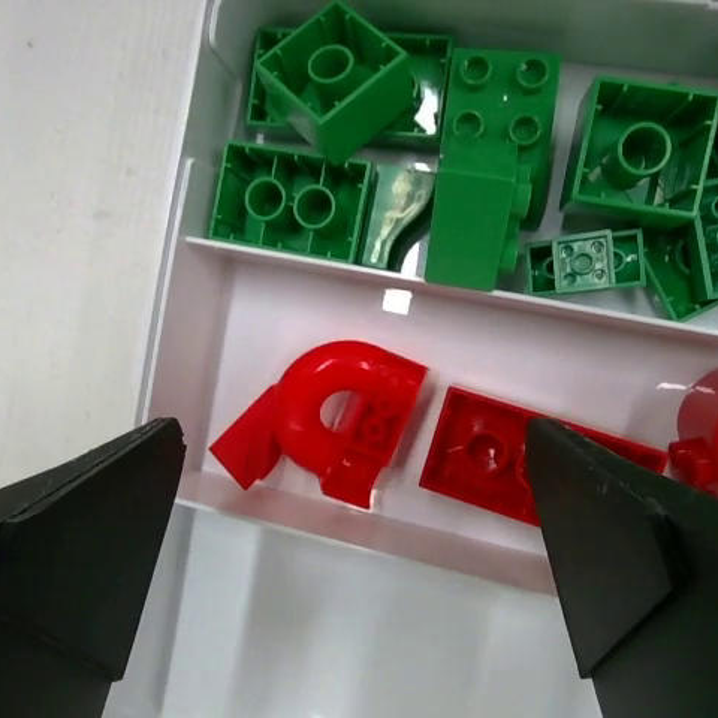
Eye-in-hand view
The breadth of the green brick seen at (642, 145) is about 3.3 centimetres.
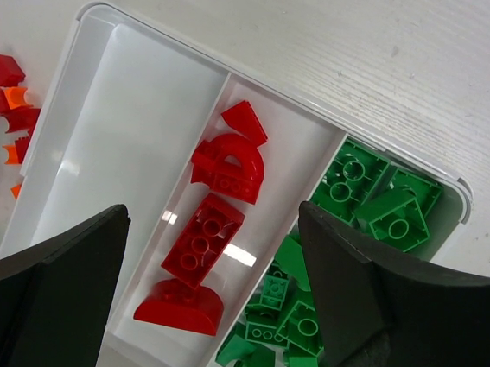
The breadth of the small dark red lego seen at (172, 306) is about 3.0 centimetres.
